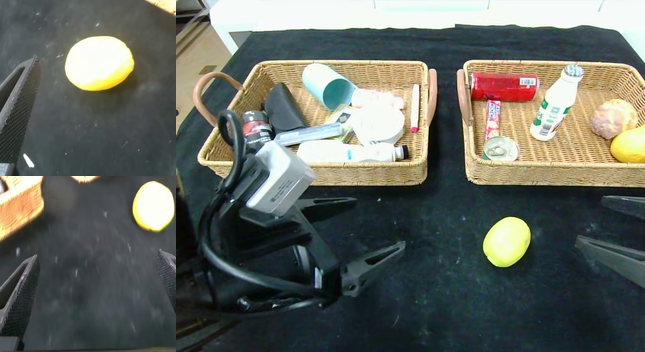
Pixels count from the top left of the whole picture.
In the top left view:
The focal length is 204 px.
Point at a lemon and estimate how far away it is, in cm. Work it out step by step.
Location: (99, 62)
Endpoints: (64, 66), (134, 60)
Span in pixels = √((134 - 64)² + (66 - 60)²) = 70 px
Physical span ≈ 8.5 cm
Distance from the camera = focal length · physical span / span in pixels = 204 · 8.5 / 70 = 24.8 cm
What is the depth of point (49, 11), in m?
0.35
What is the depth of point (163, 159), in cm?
21.8
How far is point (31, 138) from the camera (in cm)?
27.3
